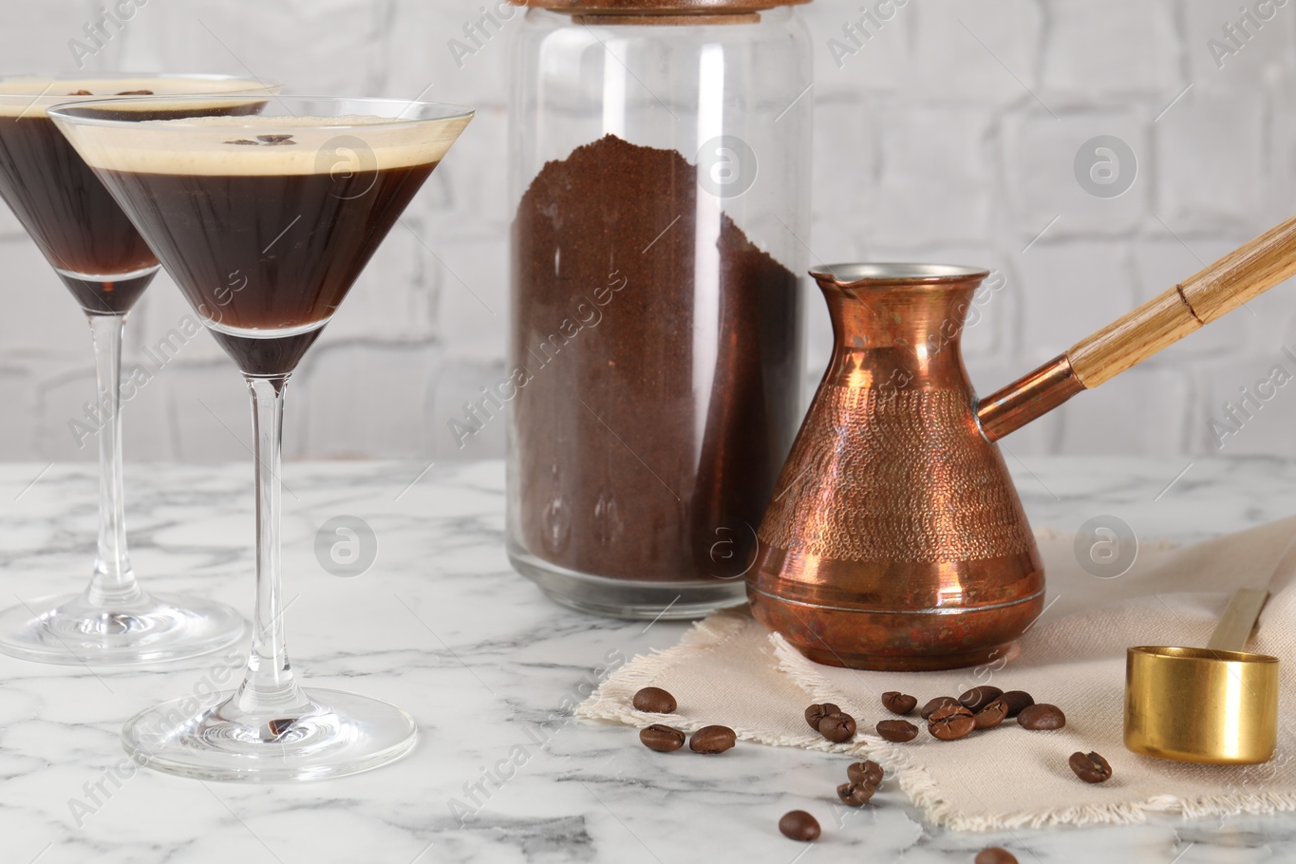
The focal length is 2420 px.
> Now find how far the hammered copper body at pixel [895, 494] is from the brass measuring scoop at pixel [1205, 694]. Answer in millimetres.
About 105 millimeters apart.
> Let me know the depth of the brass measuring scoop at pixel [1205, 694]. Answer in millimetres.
Roughly 601 millimeters.
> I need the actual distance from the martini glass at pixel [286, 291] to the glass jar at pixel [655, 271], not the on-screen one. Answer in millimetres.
The distance is about 128 millimeters.
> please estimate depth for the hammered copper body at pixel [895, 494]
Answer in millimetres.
Its depth is about 668 millimeters.
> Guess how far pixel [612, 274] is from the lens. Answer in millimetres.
Around 715 millimeters.
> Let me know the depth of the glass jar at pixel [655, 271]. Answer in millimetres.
Somewhere near 712 millimeters.
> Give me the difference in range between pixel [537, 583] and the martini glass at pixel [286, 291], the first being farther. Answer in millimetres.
About 114 millimeters further away.
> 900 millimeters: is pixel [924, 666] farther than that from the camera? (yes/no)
no
